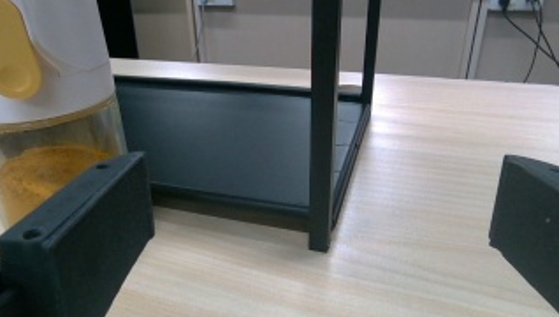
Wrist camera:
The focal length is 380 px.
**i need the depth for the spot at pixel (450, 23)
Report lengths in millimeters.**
1304 mm

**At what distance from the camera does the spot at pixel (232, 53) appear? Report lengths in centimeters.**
158.8 cm

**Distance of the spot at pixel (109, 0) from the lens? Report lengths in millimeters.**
1378 mm

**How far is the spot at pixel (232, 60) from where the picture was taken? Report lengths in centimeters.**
160.1 cm

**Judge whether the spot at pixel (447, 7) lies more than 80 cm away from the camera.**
Yes

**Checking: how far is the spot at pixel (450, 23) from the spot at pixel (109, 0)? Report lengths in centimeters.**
122.6 cm

